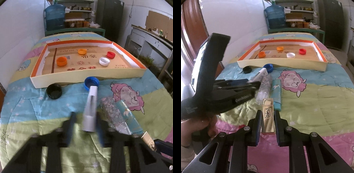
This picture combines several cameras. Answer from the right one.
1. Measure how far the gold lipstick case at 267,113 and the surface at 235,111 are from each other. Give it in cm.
~9.1 cm
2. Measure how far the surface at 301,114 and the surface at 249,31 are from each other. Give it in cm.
~67.2 cm
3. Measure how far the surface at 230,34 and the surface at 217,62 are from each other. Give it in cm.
~41.9 cm
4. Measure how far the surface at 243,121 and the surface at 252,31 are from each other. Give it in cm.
~69.5 cm
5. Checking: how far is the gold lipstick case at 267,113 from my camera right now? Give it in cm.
~11.7 cm
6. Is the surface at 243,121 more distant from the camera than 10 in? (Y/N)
N
